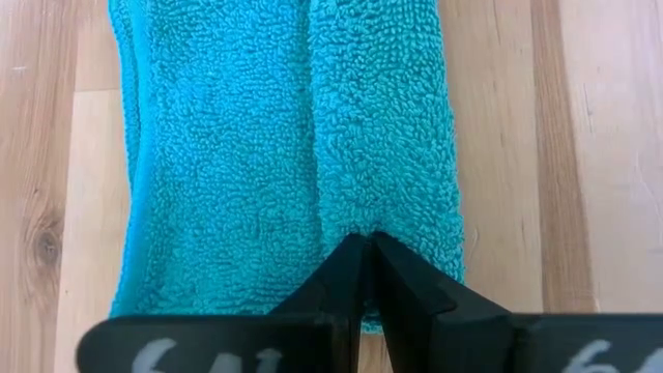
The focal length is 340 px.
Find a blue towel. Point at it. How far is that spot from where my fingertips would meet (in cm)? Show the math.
Where the fingertips would meet: at (365, 248), depth ≈ 11.0 cm
Blue towel: at (362, 224), depth ≈ 10.6 cm
Ahead = object depth - fingertip depth = 10.6 - 11.0 = -0.4 cm
Right of the fingertips ≈ -0.1 cm
Down from the fingertips ≈ -0.8 cm
Total distance = √(ahead² + right² + down²) = √((-0.4)² + (-0.1)² + (-0.8)²) = 0.9 cm
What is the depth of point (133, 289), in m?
0.113
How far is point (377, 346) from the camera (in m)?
0.112
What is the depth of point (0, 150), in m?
0.139
